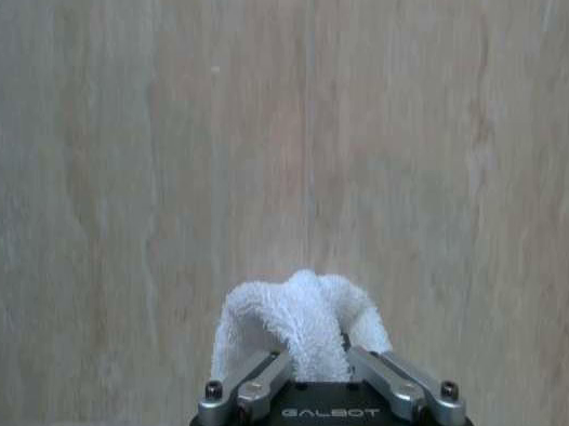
Can you measure the surface at (92, 42) to the bunched towel located at (300, 320), in millimeters? Number only.
Answer:
212
depth from camera for the surface at (10, 274)
Answer in millimeters. Number only.
Answer:
264
I'd like the distance from the camera to the surface at (275, 215). Answer in millimeters. Number only.
Answer:
247
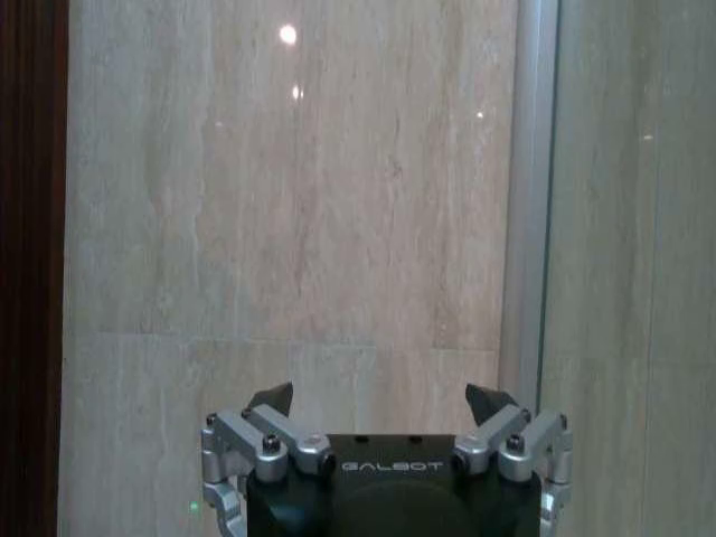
Can you measure the surface at (2, 242) to the surface at (678, 119), in millimeters? Number only.
Answer:
793
depth from camera for the surface at (410, 385)
Answer in millimeters. Number only.
Answer:
448
I'd like the distance from the camera to the surface at (691, 377). Answer in millimeters. Number only.
Answer:
480
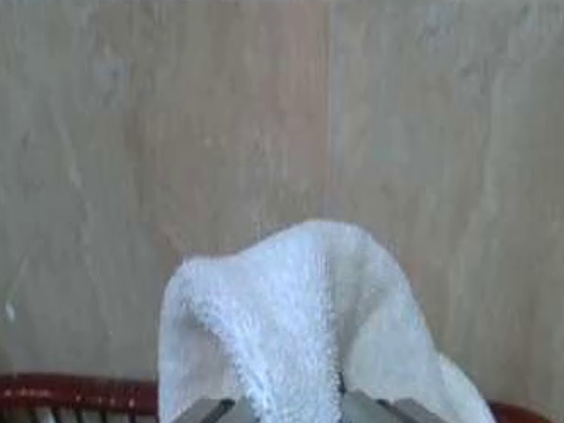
Can you measure the surface at (67, 16) to the towel located at (299, 321), in millimeters? Number only.
Answer:
172
depth from camera for the surface at (67, 16)
Answer in millimeters. Number only.
Answer:
261
I'd like the distance from the camera to the towel located at (299, 321). Answer in millimeters. Number only.
Answer:
163
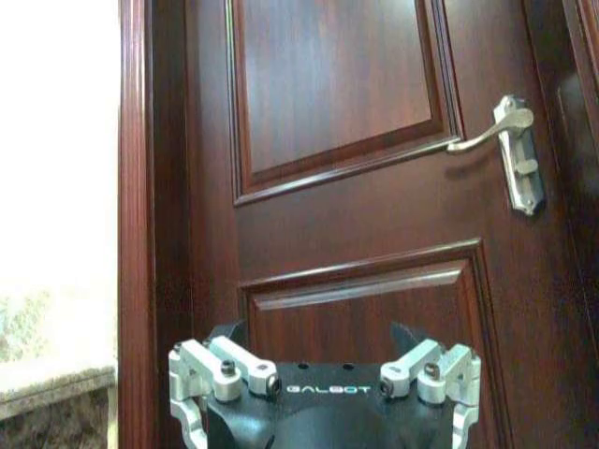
Can you measure the surface at (288, 306) to the door handle located at (506, 140), in millimeters? Number only.
Answer:
434
depth from camera for the door handle located at (506, 140)
Answer in millimeters. Number only.
Answer:
485
I'd like the distance from the camera to the surface at (368, 21). Answer in millimeters. Number only.
Answer:
609
